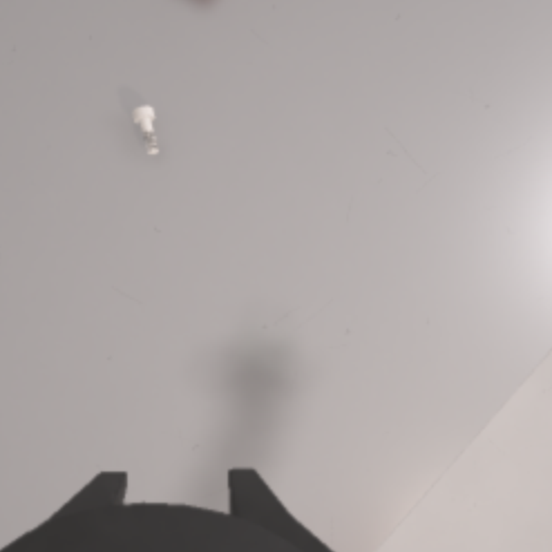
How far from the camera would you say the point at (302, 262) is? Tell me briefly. Estimated at 42.0 centimeters.
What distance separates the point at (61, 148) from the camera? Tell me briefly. Close to 42.5 centimeters.
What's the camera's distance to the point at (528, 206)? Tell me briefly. I'd estimate 42.8 centimeters.
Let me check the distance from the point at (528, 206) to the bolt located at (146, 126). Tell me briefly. It comes to 27.9 centimeters.
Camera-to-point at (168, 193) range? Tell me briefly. It's about 42.3 centimeters away.
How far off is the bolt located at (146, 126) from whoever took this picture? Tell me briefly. About 41.6 centimeters.
